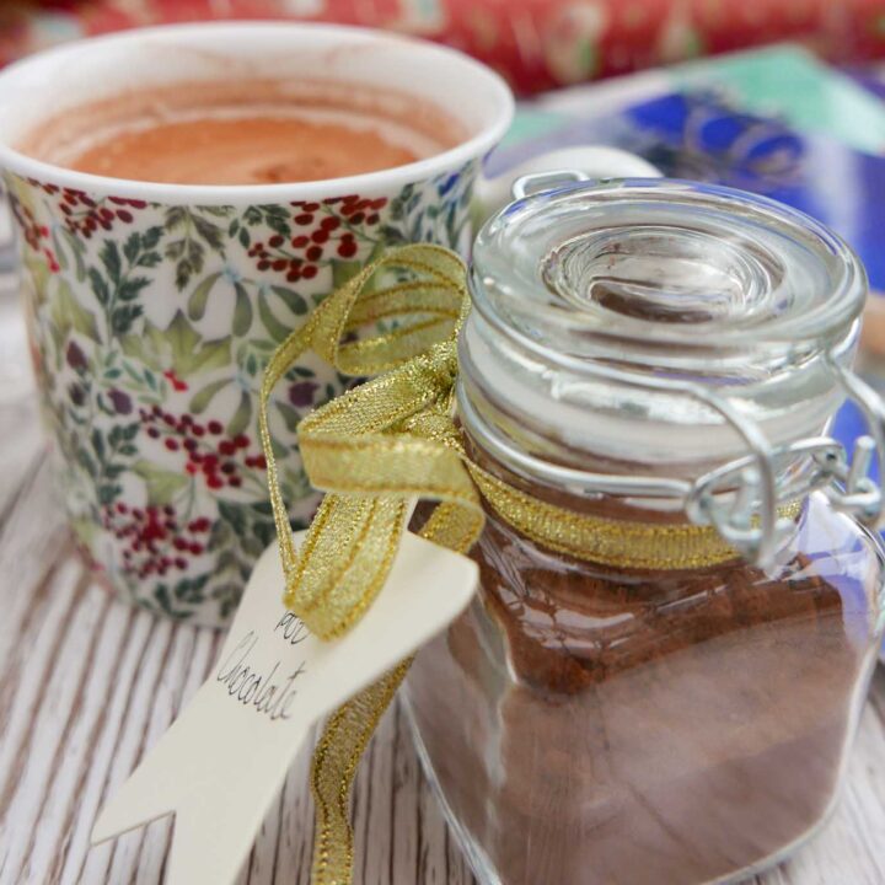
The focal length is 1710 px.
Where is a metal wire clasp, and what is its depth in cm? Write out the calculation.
Pixel: (777, 487)
Endpoints: (693, 521), (883, 430)
Apparent size = √((883 − 693)² + (521 − 430)²) = 211 px
Actual size ≈ 2.9 cm
Depth = focal length × actual size / apparent size = 1710 × 2.9 / 211 = 23.5 cm
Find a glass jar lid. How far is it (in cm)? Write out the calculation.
Pixel: (661, 341)
Endpoints: (466, 326), (849, 355)
Apparent size = √((849 − 466)² + (355 − 326)²) = 384 px
Actual size ≈ 5.6 cm
Depth = focal length × actual size / apparent size = 1710 × 5.6 / 384 = 24.9 cm
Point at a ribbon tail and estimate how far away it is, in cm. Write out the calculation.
Pixel: (343, 773)
Endpoints: (316, 884), (405, 660)
Apparent size = √((405 − 316)² + (884 − 660)²) = 241 px
Actual size ≈ 3.9 cm
Depth = focal length × actual size / apparent size = 1710 × 3.9 / 241 = 27.7 cm
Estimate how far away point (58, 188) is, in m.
0.284
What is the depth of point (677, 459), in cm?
24.3
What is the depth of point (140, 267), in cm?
29.0
